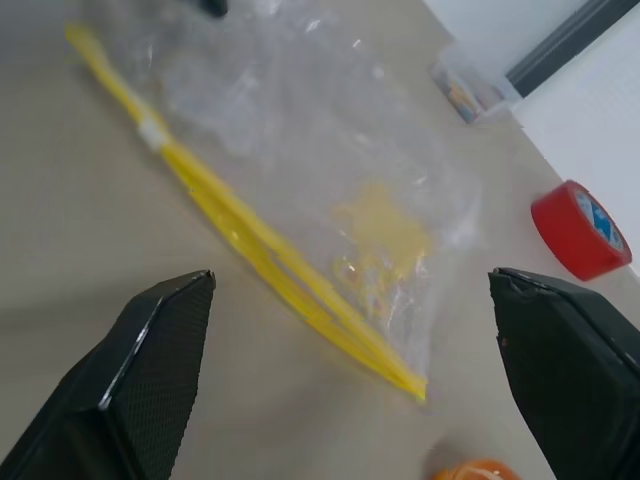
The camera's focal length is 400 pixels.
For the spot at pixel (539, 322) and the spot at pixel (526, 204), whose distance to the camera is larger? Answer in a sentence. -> The spot at pixel (526, 204) is the more distant one.
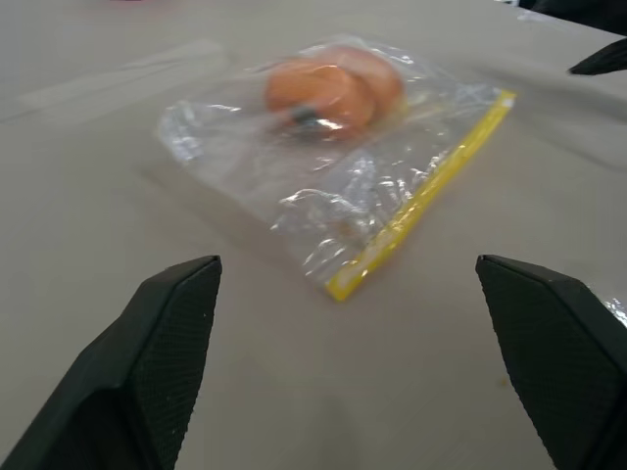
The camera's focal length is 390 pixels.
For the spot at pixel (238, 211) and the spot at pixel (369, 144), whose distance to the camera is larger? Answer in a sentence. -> The spot at pixel (369, 144) is the more distant one.
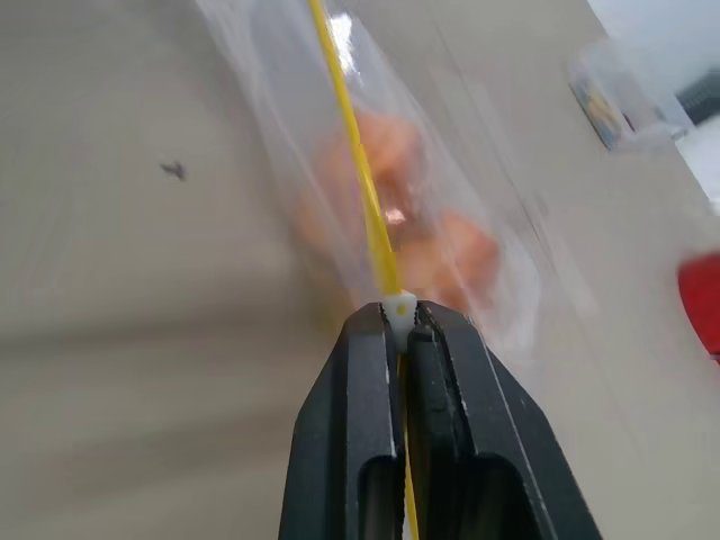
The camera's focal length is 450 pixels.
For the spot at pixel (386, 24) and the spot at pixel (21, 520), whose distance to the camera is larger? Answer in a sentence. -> The spot at pixel (386, 24) is the more distant one.
